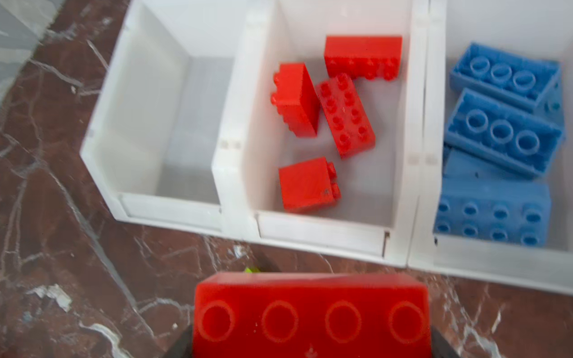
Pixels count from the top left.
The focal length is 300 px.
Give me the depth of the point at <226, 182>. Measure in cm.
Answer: 20.6
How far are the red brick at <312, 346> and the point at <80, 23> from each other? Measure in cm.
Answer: 47.5
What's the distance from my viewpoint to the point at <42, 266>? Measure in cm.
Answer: 32.5
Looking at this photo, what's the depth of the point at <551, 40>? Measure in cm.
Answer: 20.4
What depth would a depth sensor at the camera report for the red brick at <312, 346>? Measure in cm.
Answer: 8.1
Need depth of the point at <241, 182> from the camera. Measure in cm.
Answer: 20.2
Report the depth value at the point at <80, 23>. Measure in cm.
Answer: 40.0
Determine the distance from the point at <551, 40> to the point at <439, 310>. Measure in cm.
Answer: 20.0
